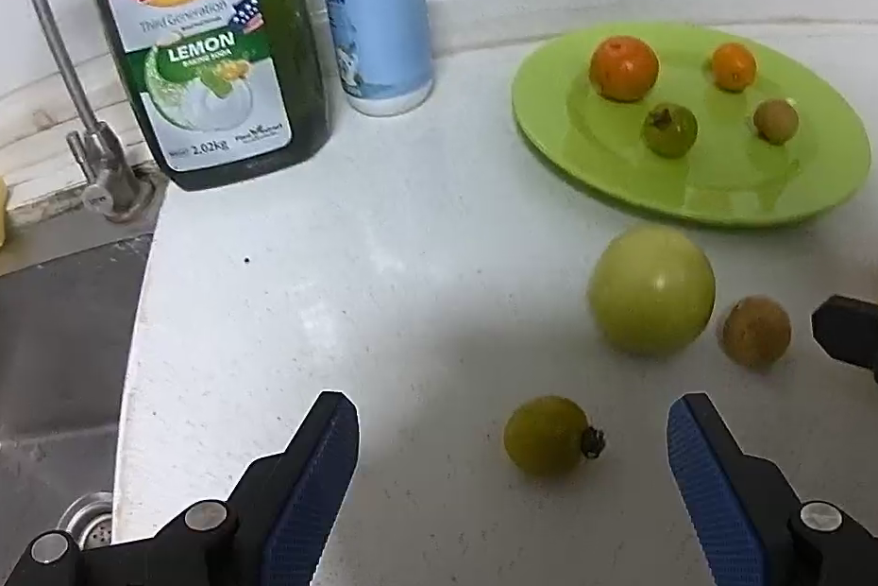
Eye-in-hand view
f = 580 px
Q1. If I poke the green plate at [732, 180] on its left side, will it slide toward the centre of the photo?
A1. No

Q2. A crop window starts centred on the image; to move it farther from the large pale-green round fruit at [652, 279], should it slide left or right?
A2. Left

